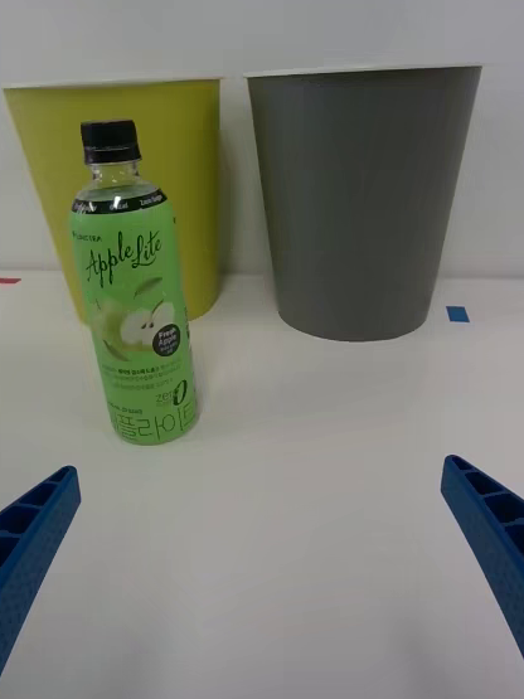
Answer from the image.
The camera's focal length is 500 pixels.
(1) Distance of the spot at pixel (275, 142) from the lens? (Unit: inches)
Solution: Approximately 15.7 in.
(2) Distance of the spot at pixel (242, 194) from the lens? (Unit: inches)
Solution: Approximately 22.9 in.
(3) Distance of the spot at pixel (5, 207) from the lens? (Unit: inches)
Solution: Approximately 25.1 in.
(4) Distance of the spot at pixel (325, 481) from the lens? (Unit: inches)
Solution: Approximately 12.1 in.
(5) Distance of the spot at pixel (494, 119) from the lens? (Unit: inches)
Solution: Approximately 19.6 in.
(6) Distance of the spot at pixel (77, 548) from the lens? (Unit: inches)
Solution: Approximately 10.7 in.
